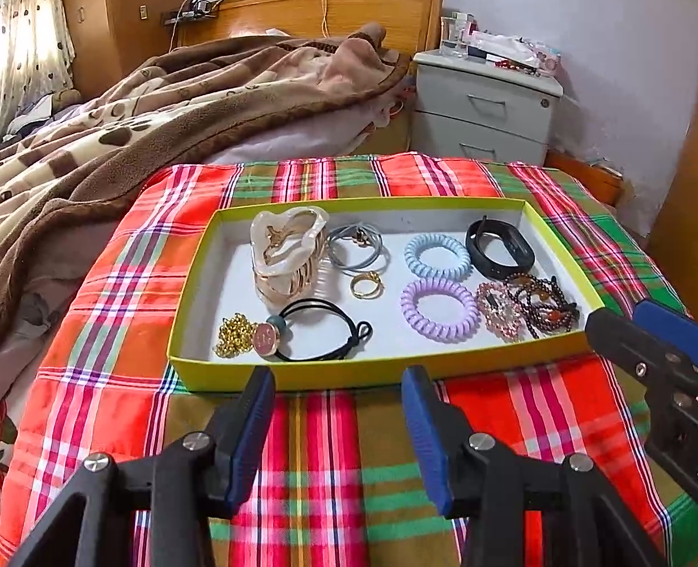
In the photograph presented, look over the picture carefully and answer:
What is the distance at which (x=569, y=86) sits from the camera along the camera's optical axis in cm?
94.5

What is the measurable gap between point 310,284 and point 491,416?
14.7 cm

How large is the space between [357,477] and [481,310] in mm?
141

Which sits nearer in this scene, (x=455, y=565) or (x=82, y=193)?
(x=455, y=565)

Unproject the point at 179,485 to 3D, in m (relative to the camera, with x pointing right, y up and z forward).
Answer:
(-0.035, -0.042, 0.058)

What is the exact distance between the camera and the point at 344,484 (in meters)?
0.15

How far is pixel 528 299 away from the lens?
233mm

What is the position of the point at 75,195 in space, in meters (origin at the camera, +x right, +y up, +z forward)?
(-0.397, 0.129, 0.381)

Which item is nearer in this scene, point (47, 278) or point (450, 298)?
point (450, 298)

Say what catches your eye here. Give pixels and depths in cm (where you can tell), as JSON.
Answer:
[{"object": "brown blanket", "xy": [59, 161], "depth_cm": 54.1}, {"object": "yellow-green tray", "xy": [371, 374], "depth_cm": 18.0}, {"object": "black hair tie", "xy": [320, 328]}, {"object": "black wristband", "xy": [501, 249], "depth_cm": 28.4}, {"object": "blue coil band", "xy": [437, 256]}, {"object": "gold chain", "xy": [233, 335]}]

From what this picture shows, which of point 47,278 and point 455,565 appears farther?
point 47,278

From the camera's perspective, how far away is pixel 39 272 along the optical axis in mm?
308

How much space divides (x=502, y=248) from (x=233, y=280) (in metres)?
0.23

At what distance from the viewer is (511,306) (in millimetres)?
235

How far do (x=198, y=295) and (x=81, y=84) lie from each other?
2439 mm

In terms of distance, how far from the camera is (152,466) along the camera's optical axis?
64 millimetres

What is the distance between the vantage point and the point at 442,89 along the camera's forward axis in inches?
31.51

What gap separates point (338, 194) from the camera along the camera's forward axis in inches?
13.17
